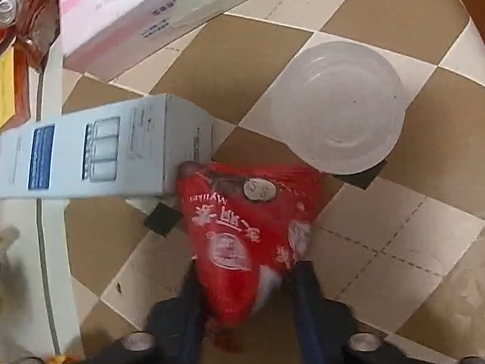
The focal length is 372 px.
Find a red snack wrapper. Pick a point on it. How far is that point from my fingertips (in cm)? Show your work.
Where the fingertips would meet: pixel (253, 279), depth ≈ 12.9 cm
Red snack wrapper: pixel (246, 238), depth ≈ 10.0 cm
Ahead = object depth - fingertip depth = 10.0 - 12.9 = -2.9 cm
Right of the fingertips ≈ -0.2 cm
Down from the fingertips ≈ -2.0 cm
Total distance = √(ahead² + right² + down²) = √((-2.9)² + (-0.2)² + (-2.0)²) = 3.5 cm
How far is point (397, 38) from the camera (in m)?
0.124
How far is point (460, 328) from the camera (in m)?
0.100
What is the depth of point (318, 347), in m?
0.080
